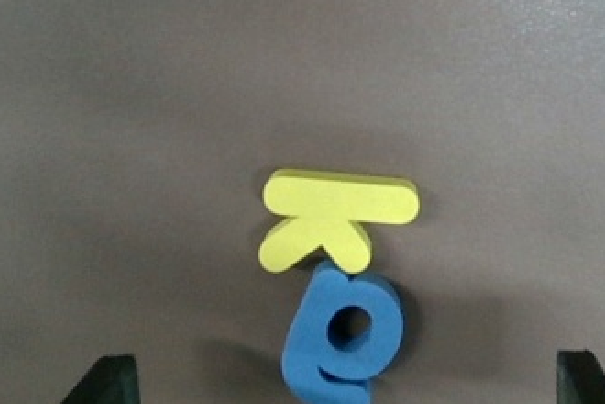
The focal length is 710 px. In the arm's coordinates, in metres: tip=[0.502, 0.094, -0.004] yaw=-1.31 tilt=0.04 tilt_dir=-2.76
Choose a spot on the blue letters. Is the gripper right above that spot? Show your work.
Blue letters: at (341, 338)
Spot straight below the gripper: (349, 364)
Offset right in the image ≈ -0.002 m
Offset up in the image ≈ 0.006 m
Image right, in the arm's axes = (cos(yaw), sin(yaw)) = (cos(-1.31), sin(-1.31)) = (0.258, -0.966)
Image up, in the arm's axes = (-sin(yaw), cos(yaw)) = (0.966, 0.258)
Move = offset right * image right + offset up * image up = -0.002 * (0.258, -0.966) + 0.006 * (0.966, 0.258) = (0.005, 0.003) m
Goal = tip + move = (0.502, 0.094) + (0.005, 0.003) = (0.507, 0.097) m
Distance to move = sqrt(0.005^2 + 0.003^2) = 0.006 m
Lined up (within 0.02 m)? 0.006 < 0.02, so yes
